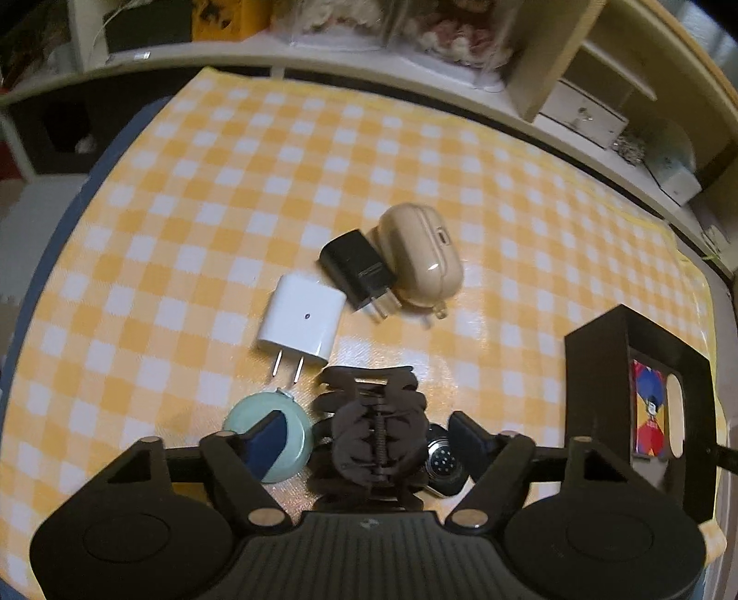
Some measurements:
Depth reading at pixel x=288, y=183? 0.244 m
Give the pixel coordinates of a black box. x=595, y=365
Distance of the checked mat seen at x=194, y=194 from the lens? 0.219 m
Which sits closer to the camera, pixel x=404, y=329 or pixel x=234, y=504, in this frame? pixel x=234, y=504
